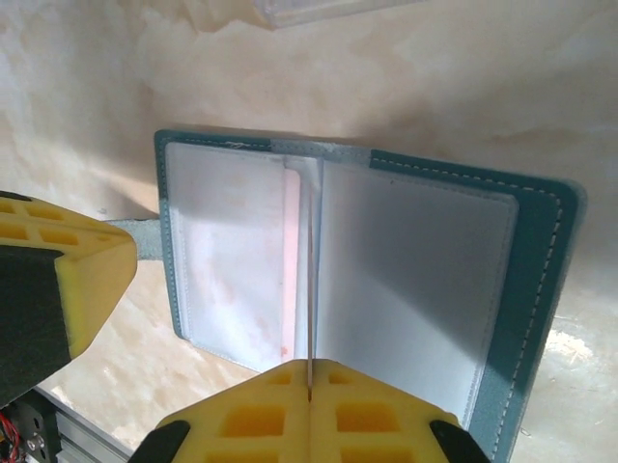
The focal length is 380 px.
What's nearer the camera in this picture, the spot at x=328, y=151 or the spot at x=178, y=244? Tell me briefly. The spot at x=328, y=151, it seems.
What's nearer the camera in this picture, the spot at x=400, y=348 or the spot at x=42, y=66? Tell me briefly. The spot at x=400, y=348, it seems.
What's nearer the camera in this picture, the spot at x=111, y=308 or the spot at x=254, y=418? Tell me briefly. The spot at x=254, y=418, it seems.
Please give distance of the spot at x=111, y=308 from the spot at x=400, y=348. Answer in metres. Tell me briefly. 0.100 m
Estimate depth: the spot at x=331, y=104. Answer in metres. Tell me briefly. Looks like 0.127 m.
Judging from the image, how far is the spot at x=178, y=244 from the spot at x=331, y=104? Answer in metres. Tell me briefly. Approximately 0.092 m.
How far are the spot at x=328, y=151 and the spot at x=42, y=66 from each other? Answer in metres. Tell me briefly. Just about 0.164 m.
